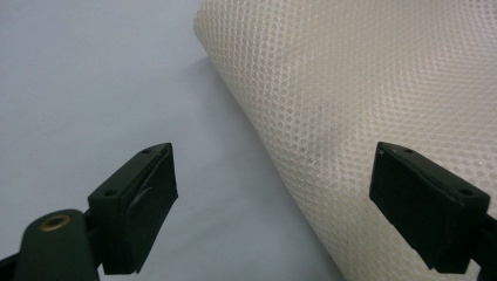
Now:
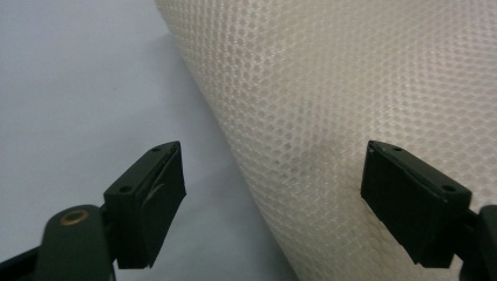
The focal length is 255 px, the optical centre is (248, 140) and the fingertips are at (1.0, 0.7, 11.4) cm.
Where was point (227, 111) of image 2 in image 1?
[260, 110]
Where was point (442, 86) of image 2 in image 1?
[442, 88]
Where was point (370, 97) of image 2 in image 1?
[375, 99]
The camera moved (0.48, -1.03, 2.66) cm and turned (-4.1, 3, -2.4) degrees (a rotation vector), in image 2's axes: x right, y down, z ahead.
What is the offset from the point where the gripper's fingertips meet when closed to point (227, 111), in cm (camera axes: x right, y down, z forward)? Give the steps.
In image 1: (260, 110)
Lens distortion: too large to triangulate
Estimated depth ≈ 13.4 cm
Right of the camera = (x - centre x) × depth / focal length = (227 - 248) × 13.4 / 255 = -1.1 cm
Down from the camera = (y - centre y) × depth / focal length = (111 - 140) × 13.4 / 255 = -1.5 cm
Offset = (right, down, depth) - fingertips = (-1.1, -1.5, 13.4) - (1.0, 0.7, 11.4) = (-2.1, -2.2, 2.0) cm
Between the fingers? no
